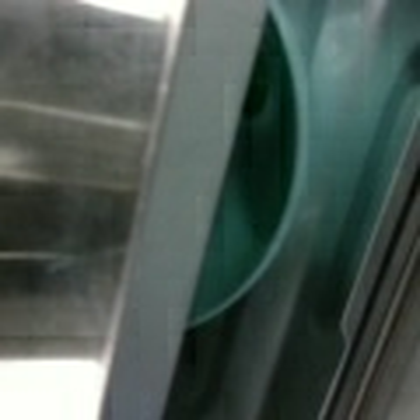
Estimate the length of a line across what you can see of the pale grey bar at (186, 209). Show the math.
Real size: about 1.1 cm
Endpoints: (144, 200), (212, 216)
Size in pixels = sqrt((212 - 144)^2 + (216 - 200)^2) = 70 px
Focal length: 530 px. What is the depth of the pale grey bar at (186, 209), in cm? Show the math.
Distance from the camera = focal length * real size / size in pixels = 530 * 1.1 / 70 = 8.3 cm
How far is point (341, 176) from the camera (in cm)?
18.0
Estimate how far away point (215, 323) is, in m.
0.217
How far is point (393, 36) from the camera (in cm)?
16.4
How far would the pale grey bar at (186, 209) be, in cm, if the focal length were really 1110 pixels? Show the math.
Distance from the camera = focal length * real size / size in pixels = 1110 * 1.1 / 70 = 17.4 cm
